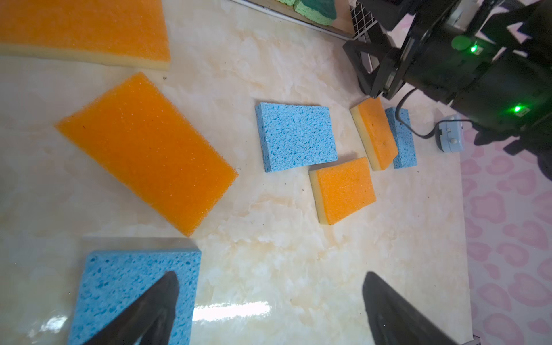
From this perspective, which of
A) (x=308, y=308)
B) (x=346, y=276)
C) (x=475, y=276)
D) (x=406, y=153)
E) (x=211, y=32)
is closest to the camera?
(x=211, y=32)

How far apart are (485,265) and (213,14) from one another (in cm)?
90.2

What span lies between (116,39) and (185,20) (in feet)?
0.255

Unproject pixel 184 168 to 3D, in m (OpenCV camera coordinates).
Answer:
(-0.072, -0.003, 0.164)

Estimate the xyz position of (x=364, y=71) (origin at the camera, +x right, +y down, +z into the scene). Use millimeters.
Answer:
(140, -137, 280)

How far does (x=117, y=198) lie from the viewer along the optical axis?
6.02 inches

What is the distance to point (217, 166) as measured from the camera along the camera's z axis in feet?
0.592

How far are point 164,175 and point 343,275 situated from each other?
0.878ft

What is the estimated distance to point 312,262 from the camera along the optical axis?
25.1 cm

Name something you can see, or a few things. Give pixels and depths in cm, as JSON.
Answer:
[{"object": "blue sponge", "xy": [134, 287], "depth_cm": 13.9}, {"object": "orange sponge", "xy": [376, 134], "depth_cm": 33.3}]

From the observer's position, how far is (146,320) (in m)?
0.071

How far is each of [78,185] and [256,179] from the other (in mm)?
148

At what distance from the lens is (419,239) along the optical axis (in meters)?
0.420

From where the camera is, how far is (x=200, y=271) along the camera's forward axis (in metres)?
0.179

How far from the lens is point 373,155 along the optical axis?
1.112 ft

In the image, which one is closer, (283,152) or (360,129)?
(283,152)

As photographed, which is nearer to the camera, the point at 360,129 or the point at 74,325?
the point at 74,325

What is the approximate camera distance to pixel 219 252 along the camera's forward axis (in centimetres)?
19.0
